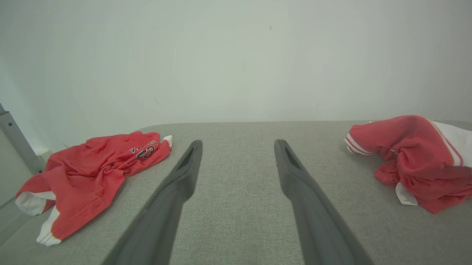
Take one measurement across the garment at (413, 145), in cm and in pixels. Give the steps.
Actual size ≈ 11.6 cm
Edge pixels: (399, 199), (422, 117)
Apparent size = √((422 − 399)² + (199 − 117)²) = 85 px
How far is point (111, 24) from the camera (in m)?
0.540
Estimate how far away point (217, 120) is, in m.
0.680
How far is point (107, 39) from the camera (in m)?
0.560
